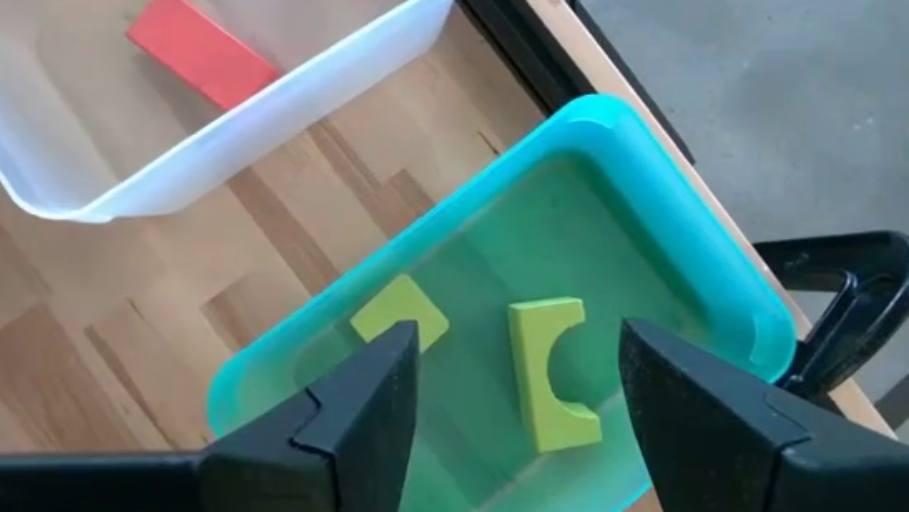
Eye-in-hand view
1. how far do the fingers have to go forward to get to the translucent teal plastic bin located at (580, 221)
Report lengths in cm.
15.5cm
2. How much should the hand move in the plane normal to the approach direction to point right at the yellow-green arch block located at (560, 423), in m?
right: 0.026m; down: 0.094m
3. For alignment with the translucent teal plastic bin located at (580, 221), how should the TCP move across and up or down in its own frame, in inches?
right: 1.6in; down: 0.9in
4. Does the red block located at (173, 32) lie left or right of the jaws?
left
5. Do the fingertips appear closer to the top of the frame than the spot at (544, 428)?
yes
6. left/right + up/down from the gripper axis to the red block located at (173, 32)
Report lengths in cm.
left: 14.3cm; up: 6.3cm
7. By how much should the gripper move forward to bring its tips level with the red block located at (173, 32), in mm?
157mm
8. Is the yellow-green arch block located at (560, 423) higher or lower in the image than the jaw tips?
lower
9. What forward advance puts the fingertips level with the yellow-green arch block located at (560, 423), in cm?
9.3cm
